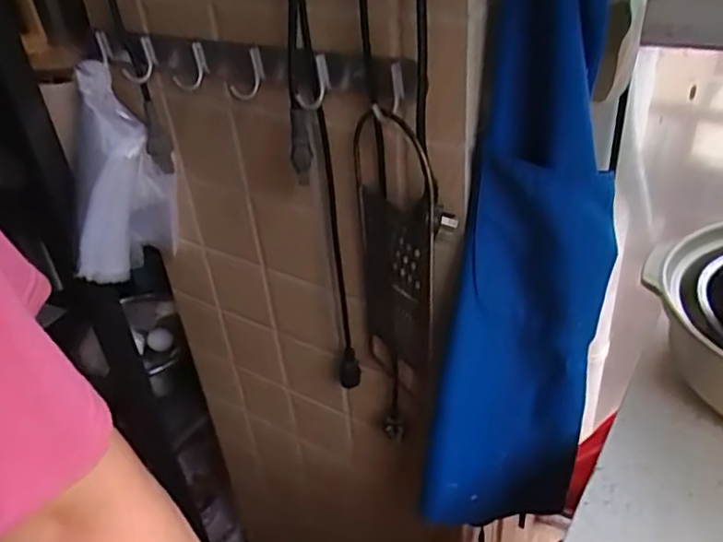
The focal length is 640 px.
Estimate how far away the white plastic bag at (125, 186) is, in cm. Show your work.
Edge pixels: (100, 61), (105, 284)
Physical span ≈ 25.8 cm
Span in the image = √((105 − 100)² + (284 − 61)²) = 223 px
Depth = focal length × physical span ÷ span in the image = 640 × 25.8 ÷ 223 = 74.0 cm
